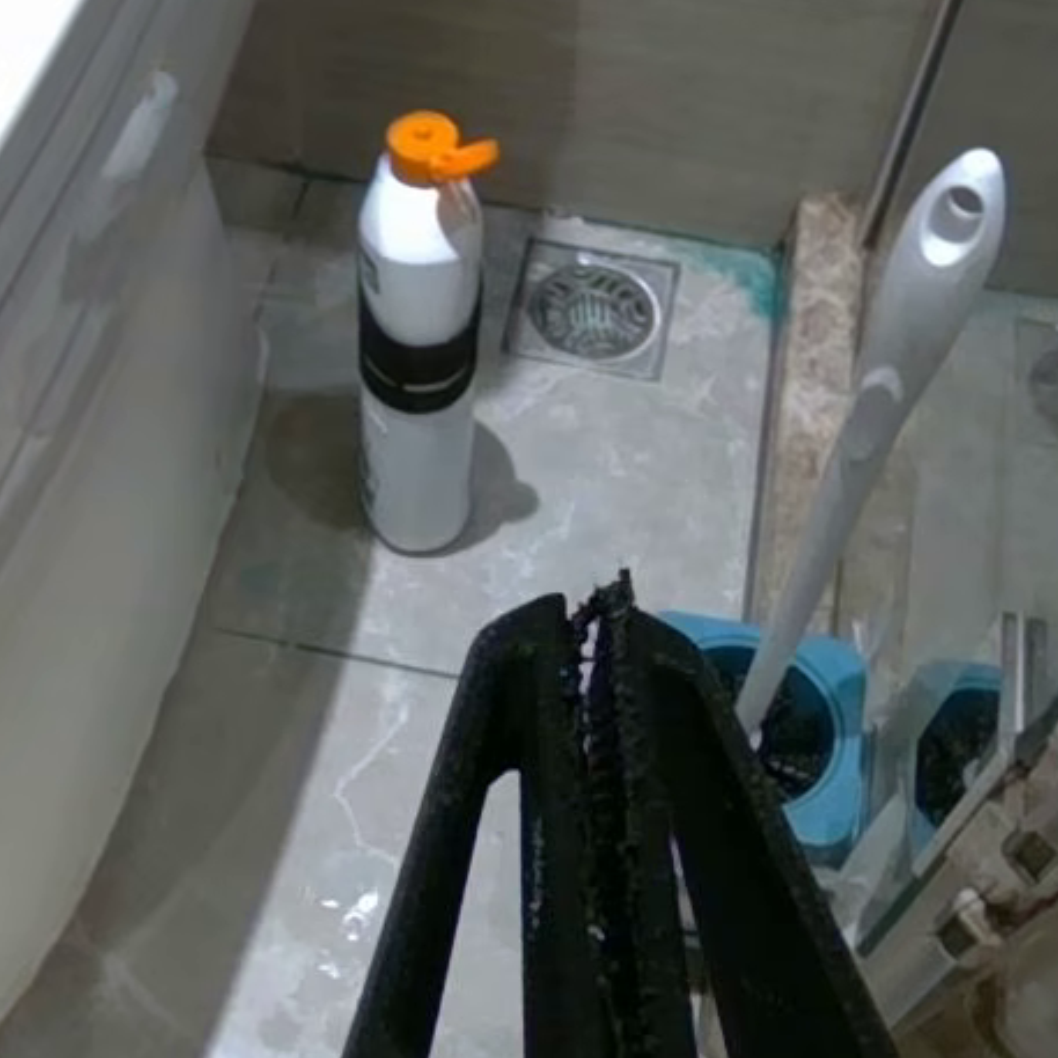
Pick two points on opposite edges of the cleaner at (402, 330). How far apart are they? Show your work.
True size ≈ 5.5 cm
Opposite edges: (360, 327), (478, 336)
Apparent size = sqrt((478 - 360)^2 + (336 - 327)^2) = 118 px
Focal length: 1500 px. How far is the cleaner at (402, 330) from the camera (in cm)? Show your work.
Depth = focal length * true size / apparent size = 1500 * 5.5 / 118 = 69.9 cm
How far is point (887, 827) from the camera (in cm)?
55.0
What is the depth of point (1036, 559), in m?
0.441
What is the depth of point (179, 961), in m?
0.721
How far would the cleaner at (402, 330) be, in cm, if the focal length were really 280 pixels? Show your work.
Depth = focal length * true size / apparent size = 280 * 5.5 / 118 = 13.1 cm
